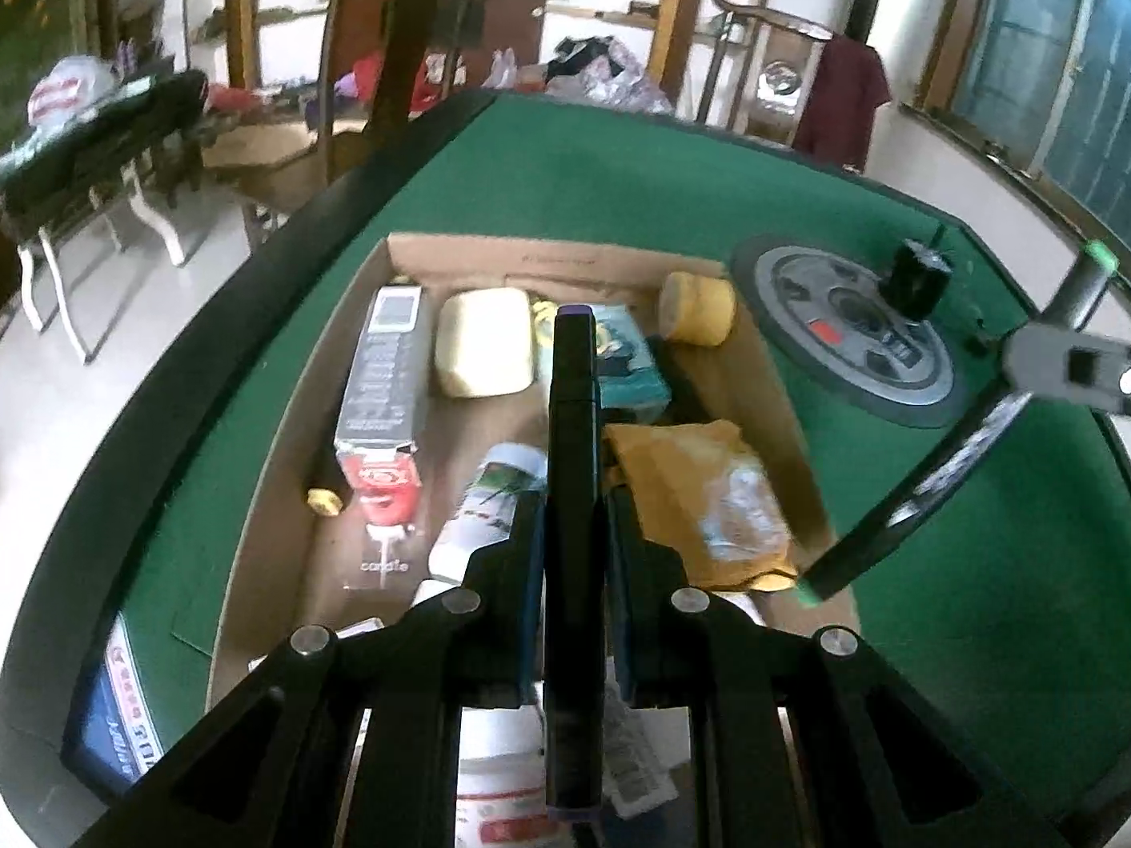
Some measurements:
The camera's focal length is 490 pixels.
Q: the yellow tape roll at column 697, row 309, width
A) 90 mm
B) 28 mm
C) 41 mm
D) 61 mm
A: C
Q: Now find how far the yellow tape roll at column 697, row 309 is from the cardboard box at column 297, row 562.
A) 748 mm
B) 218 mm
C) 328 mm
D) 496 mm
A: B
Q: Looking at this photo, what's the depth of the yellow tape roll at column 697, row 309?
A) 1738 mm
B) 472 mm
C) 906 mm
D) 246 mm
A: D
